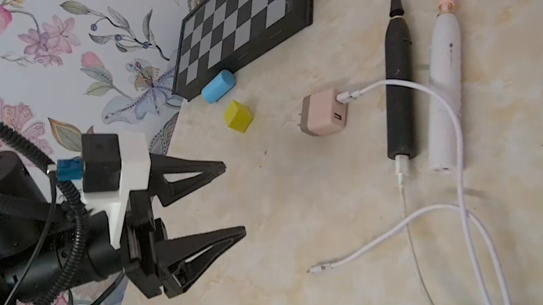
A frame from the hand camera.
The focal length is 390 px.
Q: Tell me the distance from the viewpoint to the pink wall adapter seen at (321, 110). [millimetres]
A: 434
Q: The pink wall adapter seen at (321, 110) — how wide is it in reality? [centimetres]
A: 5.1
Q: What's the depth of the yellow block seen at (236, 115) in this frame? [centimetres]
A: 56.3
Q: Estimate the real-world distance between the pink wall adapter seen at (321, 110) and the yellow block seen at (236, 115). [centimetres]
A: 15.8
